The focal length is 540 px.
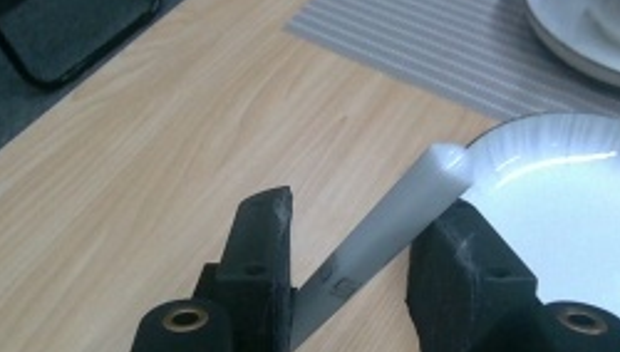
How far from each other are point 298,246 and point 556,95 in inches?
8.92

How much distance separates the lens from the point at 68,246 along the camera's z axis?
33.5 cm

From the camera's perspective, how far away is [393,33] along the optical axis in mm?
450

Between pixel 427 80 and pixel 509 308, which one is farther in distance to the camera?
pixel 427 80

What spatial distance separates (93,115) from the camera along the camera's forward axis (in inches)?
15.86

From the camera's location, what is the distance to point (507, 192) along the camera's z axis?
1.097 ft

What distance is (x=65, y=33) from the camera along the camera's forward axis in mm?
1401

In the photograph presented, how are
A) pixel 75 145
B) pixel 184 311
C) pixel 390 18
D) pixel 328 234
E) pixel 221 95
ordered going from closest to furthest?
pixel 184 311 → pixel 328 234 → pixel 75 145 → pixel 221 95 → pixel 390 18

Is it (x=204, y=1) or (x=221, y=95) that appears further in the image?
(x=204, y=1)

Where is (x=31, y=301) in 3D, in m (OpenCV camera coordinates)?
(-0.166, 0.074, 0.313)

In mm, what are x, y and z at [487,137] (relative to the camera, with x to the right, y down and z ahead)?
(107, -23, 330)

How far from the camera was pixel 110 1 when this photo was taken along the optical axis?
4.850 feet

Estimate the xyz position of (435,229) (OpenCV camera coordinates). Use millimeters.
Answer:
(21, 9, 92)

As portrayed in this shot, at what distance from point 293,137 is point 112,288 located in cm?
15.8

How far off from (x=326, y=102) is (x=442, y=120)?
0.09 m

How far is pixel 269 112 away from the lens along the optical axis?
0.40 metres

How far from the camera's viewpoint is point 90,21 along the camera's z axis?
1429 millimetres

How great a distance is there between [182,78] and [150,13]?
1.09 m

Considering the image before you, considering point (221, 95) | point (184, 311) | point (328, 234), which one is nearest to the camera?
point (184, 311)

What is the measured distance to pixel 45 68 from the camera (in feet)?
4.36

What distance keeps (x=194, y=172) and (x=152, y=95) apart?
0.09m

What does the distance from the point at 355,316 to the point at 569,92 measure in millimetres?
240

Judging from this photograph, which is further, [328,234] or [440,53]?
[440,53]
